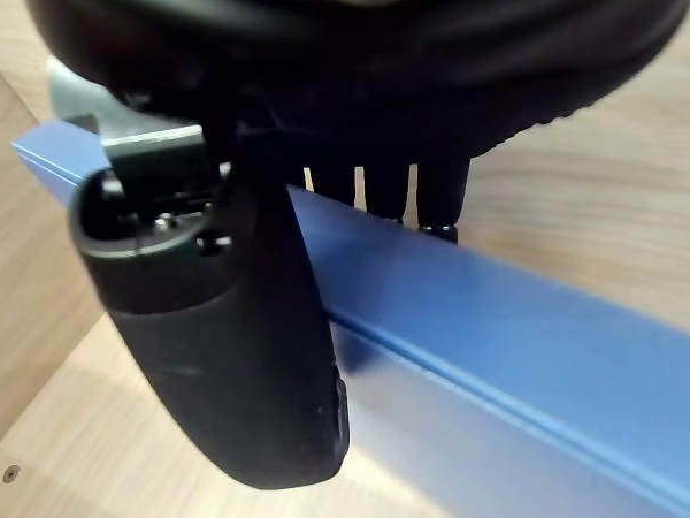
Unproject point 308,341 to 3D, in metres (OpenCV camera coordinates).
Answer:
(-0.007, 0.016, 0.068)

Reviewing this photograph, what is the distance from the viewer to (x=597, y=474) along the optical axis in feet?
0.221

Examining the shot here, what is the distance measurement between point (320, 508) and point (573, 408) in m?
0.213

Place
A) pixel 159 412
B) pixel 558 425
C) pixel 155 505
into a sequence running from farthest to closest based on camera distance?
pixel 159 412, pixel 155 505, pixel 558 425

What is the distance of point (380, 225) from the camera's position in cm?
9.9

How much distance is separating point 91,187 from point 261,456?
2.45 inches

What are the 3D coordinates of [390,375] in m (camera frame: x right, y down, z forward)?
(0.012, 0.030, 0.089)

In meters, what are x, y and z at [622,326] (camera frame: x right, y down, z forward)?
(0.059, 0.014, 0.073)

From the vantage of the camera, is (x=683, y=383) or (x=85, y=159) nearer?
(x=683, y=383)

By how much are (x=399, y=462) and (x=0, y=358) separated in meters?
0.350

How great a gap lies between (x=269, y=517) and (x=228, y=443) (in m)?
0.206

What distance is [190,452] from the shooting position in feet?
0.862

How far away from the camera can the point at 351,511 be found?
220 millimetres

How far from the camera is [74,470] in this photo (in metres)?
0.277

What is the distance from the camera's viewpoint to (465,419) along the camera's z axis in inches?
3.27

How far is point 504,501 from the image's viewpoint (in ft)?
0.370

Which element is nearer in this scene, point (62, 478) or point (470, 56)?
point (470, 56)

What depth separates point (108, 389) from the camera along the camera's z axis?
0.316m

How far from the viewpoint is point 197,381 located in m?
0.060

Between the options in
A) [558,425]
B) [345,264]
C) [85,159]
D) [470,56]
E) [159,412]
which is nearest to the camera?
[470,56]

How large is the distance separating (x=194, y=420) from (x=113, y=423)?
303 millimetres

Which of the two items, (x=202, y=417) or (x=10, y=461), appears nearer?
(x=202, y=417)

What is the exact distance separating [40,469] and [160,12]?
0.398m
